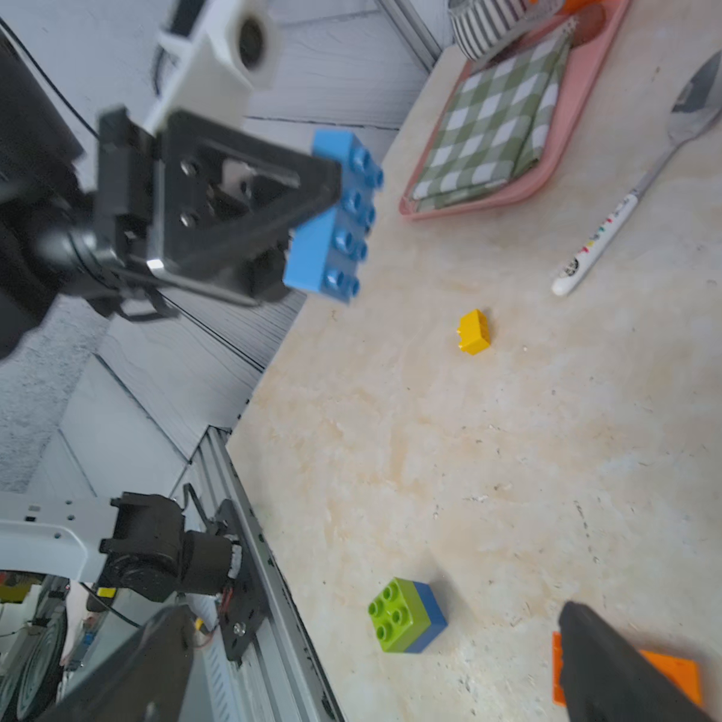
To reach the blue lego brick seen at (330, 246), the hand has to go left.
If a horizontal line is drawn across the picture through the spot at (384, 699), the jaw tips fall above it.
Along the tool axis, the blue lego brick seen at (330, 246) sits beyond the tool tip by 12.1 centimeters.
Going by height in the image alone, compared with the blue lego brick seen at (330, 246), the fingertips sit lower.
